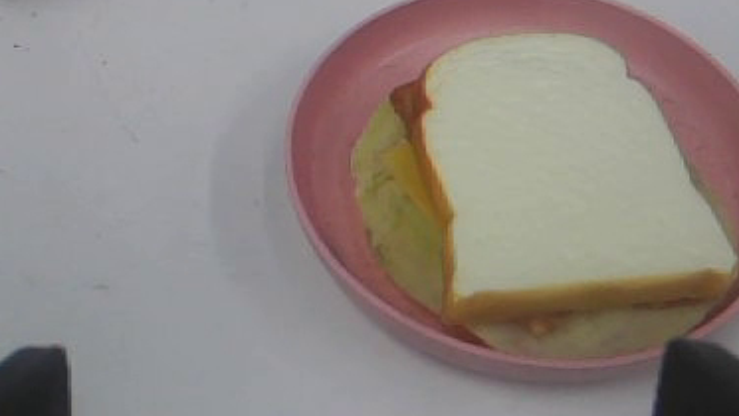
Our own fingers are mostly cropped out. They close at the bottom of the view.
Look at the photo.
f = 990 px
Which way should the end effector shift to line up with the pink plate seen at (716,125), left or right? right
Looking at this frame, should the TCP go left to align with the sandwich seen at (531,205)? nope
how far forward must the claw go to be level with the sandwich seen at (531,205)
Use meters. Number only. 0.242
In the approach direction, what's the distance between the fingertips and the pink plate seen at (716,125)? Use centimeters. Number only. 32.2
